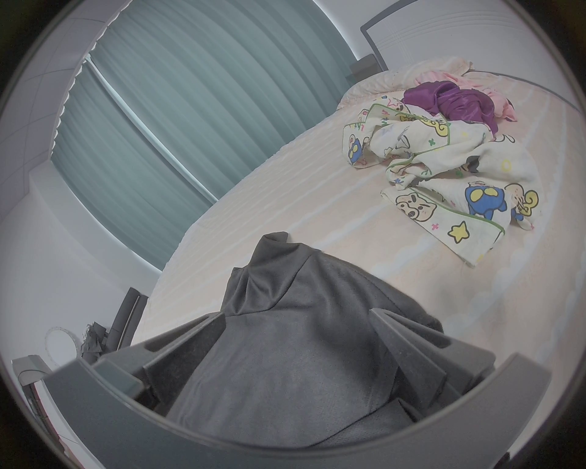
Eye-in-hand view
Question: In this image, which is closer: the spot at pixel (x=290, y=205) or the spot at pixel (x=191, y=256)?
Answer: The spot at pixel (x=290, y=205)

Question: From this vantage point, how far off is the spot at pixel (x=395, y=168)?
Answer: ~18.0 centimeters

Question: Say the depth of the spot at pixel (x=370, y=174).
Answer: ~24.3 centimeters

Question: Guess how far the spot at pixel (x=370, y=262) is from the lens.
Answer: ~15.3 centimeters

Question: What's the depth of the spot at pixel (x=245, y=335) in this frame?
Answer: ~17.8 centimeters

Question: Based on this photo, what's the distance between the spot at pixel (x=370, y=262) and the spot at pixel (x=191, y=256)?
Answer: ~68.8 centimeters

